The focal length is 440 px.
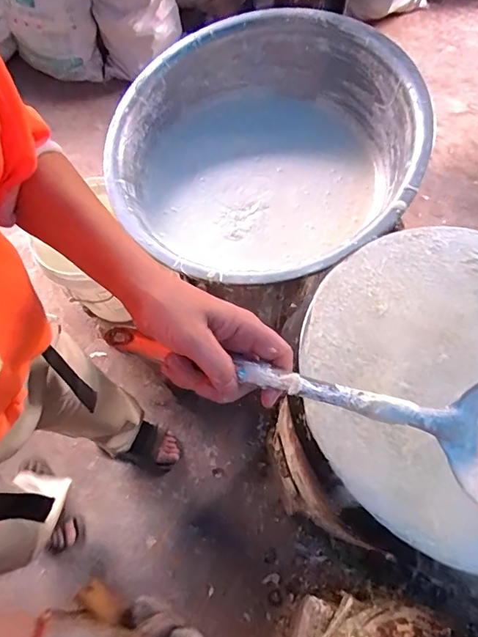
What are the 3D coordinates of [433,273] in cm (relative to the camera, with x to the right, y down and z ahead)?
(23.0, -5.3, 51.8)

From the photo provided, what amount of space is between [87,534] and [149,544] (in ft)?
0.528

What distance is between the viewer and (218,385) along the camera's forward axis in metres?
0.313

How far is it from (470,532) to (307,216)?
58.7 centimetres

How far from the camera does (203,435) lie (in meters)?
1.267

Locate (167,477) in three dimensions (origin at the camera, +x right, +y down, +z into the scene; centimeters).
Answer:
(-19.7, 43.8, 122.9)

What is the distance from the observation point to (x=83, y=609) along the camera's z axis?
359mm

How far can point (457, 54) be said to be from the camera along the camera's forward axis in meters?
1.899

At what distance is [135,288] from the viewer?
0.328m

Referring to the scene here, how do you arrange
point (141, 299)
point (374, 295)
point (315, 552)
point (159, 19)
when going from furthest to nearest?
point (159, 19), point (315, 552), point (374, 295), point (141, 299)

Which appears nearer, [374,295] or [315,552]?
[374,295]

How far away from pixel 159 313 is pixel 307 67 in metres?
0.797

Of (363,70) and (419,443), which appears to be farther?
(363,70)

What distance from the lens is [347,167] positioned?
91.8 centimetres

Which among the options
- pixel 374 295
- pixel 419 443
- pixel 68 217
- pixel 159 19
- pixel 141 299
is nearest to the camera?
pixel 141 299

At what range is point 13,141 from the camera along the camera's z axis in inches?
12.55

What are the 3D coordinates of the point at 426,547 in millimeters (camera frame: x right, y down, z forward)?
(169, 206, 398)

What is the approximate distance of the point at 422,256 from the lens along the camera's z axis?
1.739 feet

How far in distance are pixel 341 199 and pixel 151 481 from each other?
891mm

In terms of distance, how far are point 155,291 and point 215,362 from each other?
6.9 centimetres

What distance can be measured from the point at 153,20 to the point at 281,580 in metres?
1.895

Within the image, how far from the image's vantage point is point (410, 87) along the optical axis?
72.8cm

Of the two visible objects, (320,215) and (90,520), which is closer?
(320,215)
